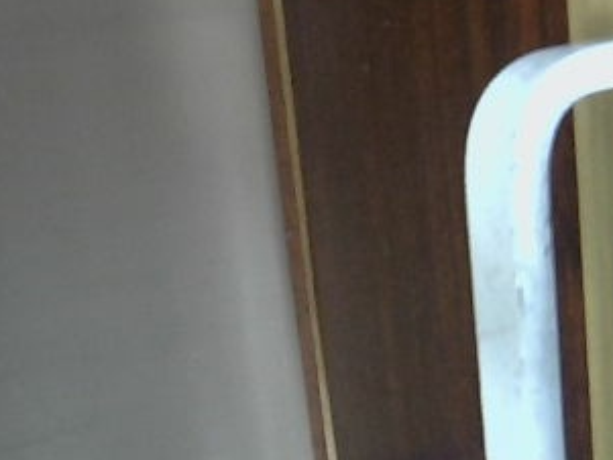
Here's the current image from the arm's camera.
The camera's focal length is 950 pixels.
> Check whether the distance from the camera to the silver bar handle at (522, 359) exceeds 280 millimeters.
No
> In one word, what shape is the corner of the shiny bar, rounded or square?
Rounded
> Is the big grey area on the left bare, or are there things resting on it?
It's bare.
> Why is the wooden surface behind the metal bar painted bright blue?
It isn't blue; it's dark brown.
